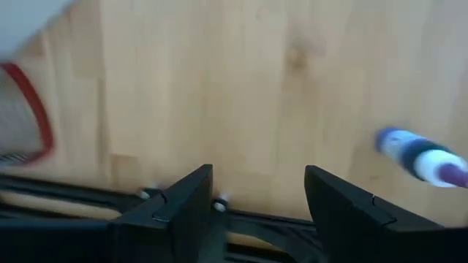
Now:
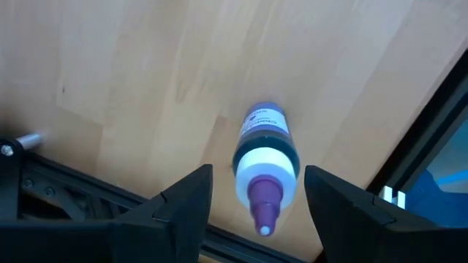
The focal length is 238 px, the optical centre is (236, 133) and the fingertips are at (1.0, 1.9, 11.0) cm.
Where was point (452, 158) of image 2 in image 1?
out of view
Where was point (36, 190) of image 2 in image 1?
[240, 231]
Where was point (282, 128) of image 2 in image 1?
[423, 138]
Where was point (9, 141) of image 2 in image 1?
[218, 200]
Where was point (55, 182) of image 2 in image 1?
[252, 222]
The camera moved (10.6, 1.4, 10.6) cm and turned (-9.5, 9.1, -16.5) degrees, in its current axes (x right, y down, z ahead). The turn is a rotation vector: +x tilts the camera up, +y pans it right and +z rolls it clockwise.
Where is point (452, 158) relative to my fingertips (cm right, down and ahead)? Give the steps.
In image 1: out of view, so can't triangulate
Depth ≈ 18.5 cm
Right of the camera ≈ 17.1 cm
Down from the camera ≈ 1.9 cm
From the fingertips = (right, down, depth) - fingertips = (17.1, 1.9, 18.5) - (1.0, 1.9, 11.0) = (16.1, 0.0, 7.5) cm
Would closing now pinch that exact spot? no
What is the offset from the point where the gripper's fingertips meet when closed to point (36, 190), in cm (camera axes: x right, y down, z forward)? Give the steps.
In image 1: (240, 231)
Lens distortion: small
With the camera's turn undone = (240, 231) rotated by (9.5, -9.1, 16.5) degrees = (181, 181)
Shift in x = 181 - 36 = 145 px
Pixels from centre = 181 - 236 = -55 px
Depth = (focal length * move right - pixels from centre * move ahead) / shift = (238 * 10.6 - (-55) * 10.6) / 145 = (2522.8 - (-583)) / 145 = 3105.8 / 145 = 21.4 cm
Right of the camera ≈ -18.2 cm
Down from the camera ≈ 5.2 cm
From the fingertips = (right, down, depth) - fingertips = (-18.2, 5.2, 21.4) - (1.0, 1.9, 11.0) = (-19.2, 3.3, 10.4) cm
Would closing now pinch that exact spot? no
